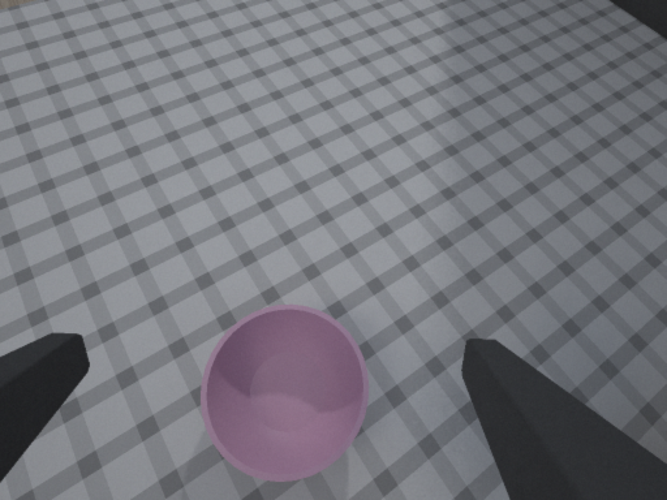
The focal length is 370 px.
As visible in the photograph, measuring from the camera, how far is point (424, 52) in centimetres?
37.5

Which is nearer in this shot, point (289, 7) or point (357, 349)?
point (357, 349)

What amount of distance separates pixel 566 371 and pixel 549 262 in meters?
0.079

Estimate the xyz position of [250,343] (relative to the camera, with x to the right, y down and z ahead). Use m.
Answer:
(-0.049, 0.055, 0.221)

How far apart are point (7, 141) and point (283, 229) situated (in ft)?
0.755

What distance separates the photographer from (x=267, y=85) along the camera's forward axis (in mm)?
339

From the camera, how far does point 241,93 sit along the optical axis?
0.332 metres

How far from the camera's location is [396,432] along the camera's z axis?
0.220 m

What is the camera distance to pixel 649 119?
1.166 ft

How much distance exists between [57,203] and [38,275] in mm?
56

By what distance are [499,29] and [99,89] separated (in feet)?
1.318

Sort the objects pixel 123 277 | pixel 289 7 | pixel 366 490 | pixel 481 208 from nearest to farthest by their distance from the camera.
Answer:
pixel 366 490 < pixel 123 277 < pixel 481 208 < pixel 289 7

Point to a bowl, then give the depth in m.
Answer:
(284,392), 0.221 m

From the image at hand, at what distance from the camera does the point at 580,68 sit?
0.382 meters

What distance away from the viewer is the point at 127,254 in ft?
0.843

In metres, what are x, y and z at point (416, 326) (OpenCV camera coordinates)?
(0.055, 0.051, 0.249)

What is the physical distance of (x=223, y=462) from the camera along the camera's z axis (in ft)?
0.678

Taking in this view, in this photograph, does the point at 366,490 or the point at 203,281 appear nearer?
the point at 366,490
